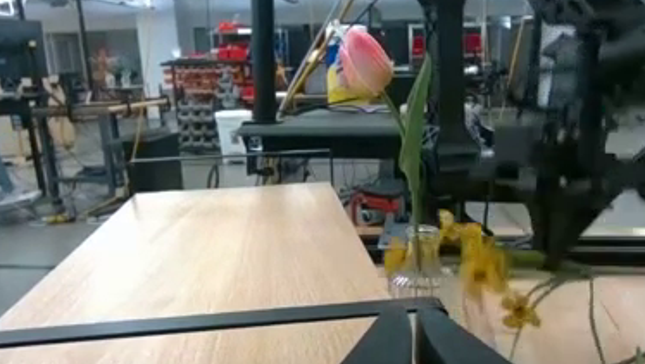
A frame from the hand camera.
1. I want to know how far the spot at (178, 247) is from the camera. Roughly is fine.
39 cm
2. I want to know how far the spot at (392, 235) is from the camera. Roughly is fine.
77 cm
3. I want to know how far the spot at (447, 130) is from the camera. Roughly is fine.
70 cm
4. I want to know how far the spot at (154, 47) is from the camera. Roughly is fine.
440 cm
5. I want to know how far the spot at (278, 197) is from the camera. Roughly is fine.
52 cm
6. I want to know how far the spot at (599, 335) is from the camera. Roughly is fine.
54 cm
